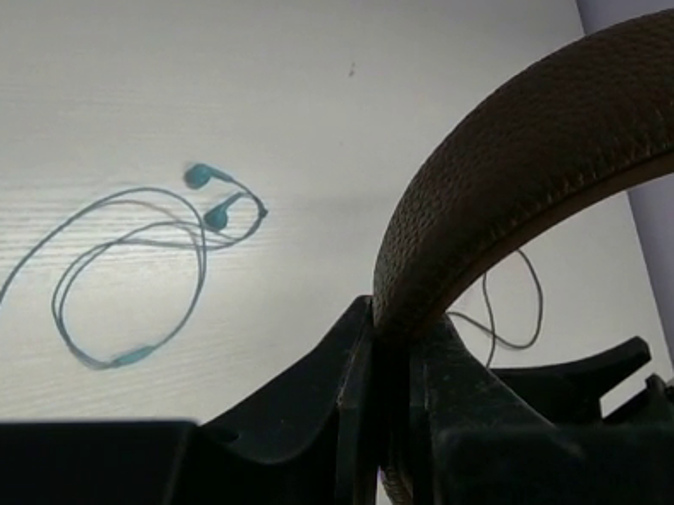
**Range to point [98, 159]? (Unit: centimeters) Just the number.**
48.8

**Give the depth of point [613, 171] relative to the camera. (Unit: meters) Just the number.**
0.091

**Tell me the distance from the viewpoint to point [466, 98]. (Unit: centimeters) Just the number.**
73.5

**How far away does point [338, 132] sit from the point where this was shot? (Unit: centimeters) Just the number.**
61.8

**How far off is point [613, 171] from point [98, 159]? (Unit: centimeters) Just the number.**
44.9

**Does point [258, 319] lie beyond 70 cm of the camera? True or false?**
false

